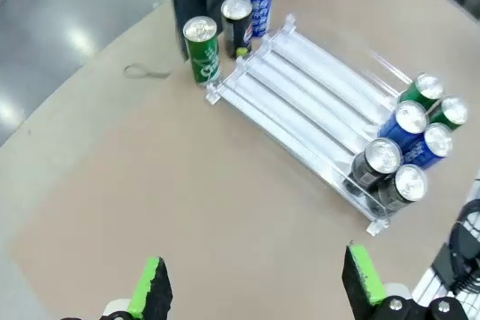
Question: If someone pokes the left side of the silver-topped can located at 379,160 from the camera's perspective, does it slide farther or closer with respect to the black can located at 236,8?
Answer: Farther

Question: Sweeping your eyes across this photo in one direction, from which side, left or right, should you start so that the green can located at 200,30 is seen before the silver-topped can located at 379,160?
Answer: Left

